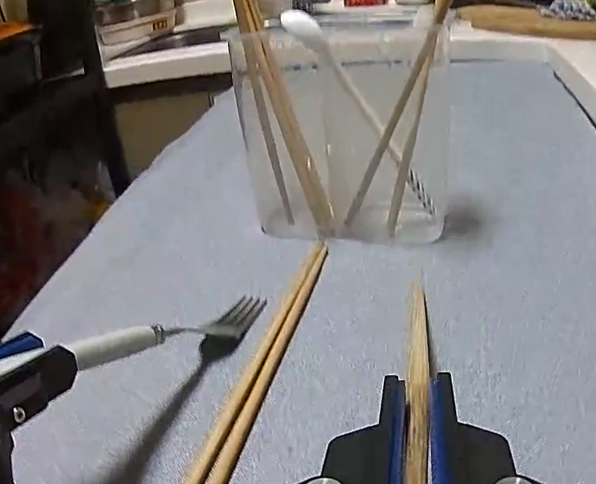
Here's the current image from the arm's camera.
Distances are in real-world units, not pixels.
I'm wondering how far the spot at 463,351 is from the spot at 386,333. Round it.

approx. 5 centimeters

I'm wondering how far the spot at 98,84 is from the spot at 120,18. Round it.

approx. 45 centimeters

I'm wondering how far the spot at 280,273 is from the spot at 90,75. Round it.

approx. 75 centimeters

Please tell me the depth of the spot at 120,18 as seen from the camera. Round it.

approx. 124 centimeters

i need the depth for the spot at 386,333
Round it.

approx. 28 centimeters

Identify the one closer to the camera: the spot at 98,84 or the spot at 296,242.

the spot at 296,242

